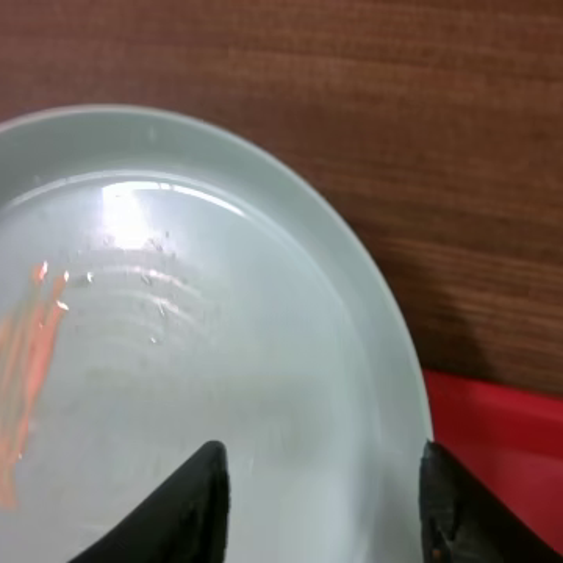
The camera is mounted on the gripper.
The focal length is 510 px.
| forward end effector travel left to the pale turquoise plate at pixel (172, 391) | 5.1 centimetres |
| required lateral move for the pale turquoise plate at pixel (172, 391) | Left |
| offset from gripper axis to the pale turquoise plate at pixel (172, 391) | Left by 4.5 centimetres; down by 2.2 centimetres |
